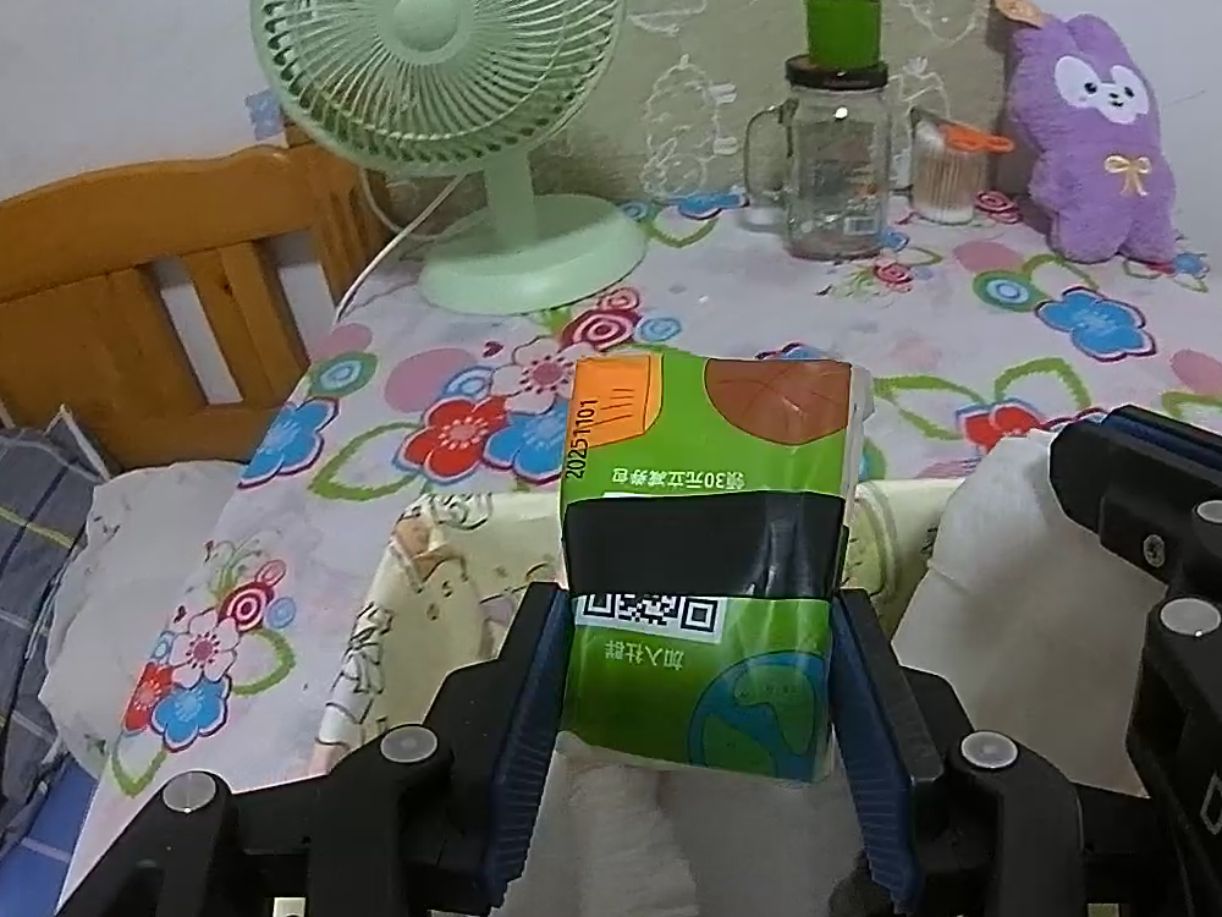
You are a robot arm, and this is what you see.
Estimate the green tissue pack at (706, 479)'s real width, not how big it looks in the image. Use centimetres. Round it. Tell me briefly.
Approximately 4 centimeters.
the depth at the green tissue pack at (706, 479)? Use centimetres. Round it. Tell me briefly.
12 centimeters, roughly.
